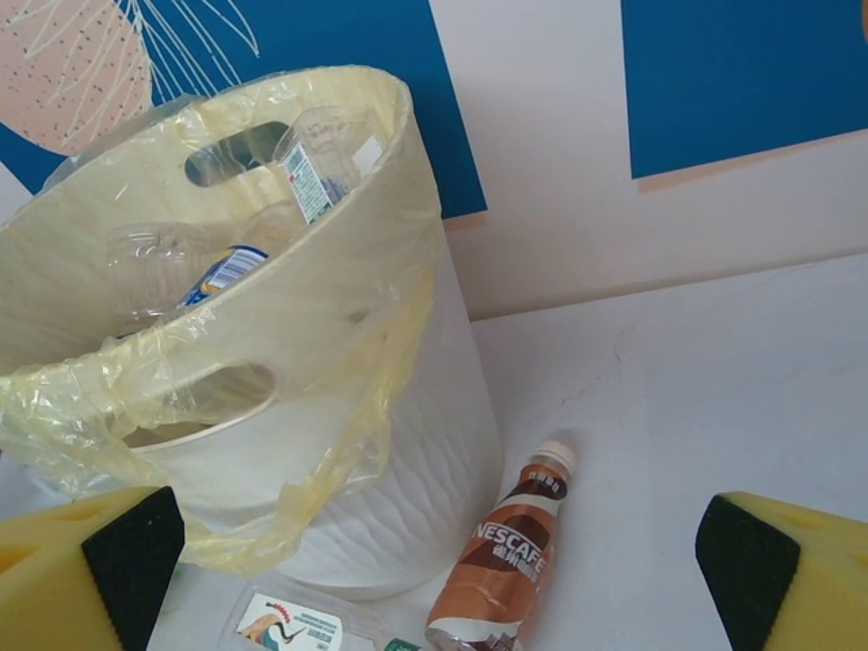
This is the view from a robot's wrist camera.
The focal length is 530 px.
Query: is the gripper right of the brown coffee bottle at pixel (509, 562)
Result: No.
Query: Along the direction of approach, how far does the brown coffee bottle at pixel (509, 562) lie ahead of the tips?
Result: 0.161 m.
